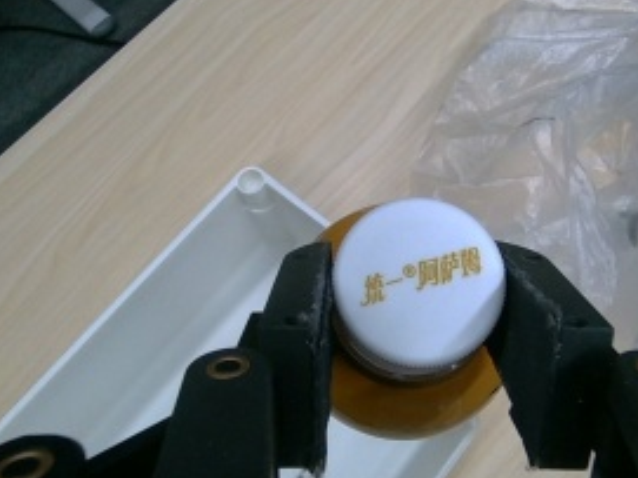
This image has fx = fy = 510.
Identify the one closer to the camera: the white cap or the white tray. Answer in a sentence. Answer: For the white cap versus the white tray, closer to the camera is the white cap.
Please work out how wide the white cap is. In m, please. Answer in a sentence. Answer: The span of the white cap from edge to edge is 0.030m.
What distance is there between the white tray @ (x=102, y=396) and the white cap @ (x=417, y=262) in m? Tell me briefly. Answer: Straight-line distance, the white tray @ (x=102, y=396) to the white cap @ (x=417, y=262): 0.324m.
